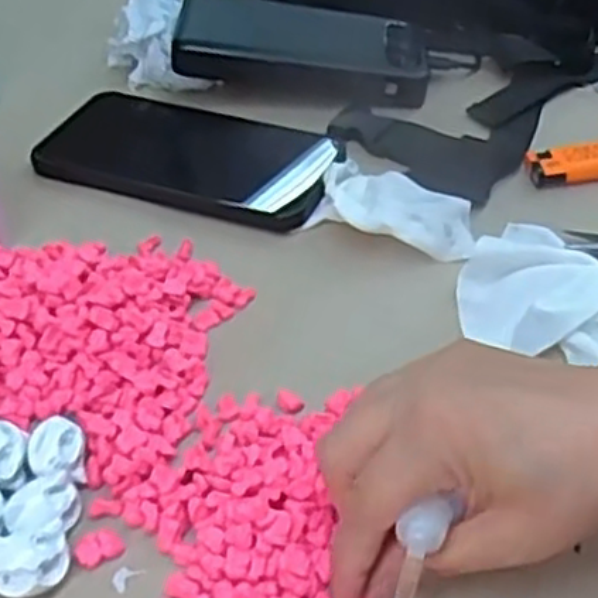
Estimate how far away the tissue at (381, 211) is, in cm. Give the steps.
Edge pixels: (325, 191), (473, 232)
Actual span ≈ 7.9 cm
Apparent span = √((473 - 325)² + (232 - 191)²) = 154 px
Focal length ≈ 920 px
Distance from the camera = focal length × actual span / apparent span = 920 × 7.9 / 154 = 47.2 cm
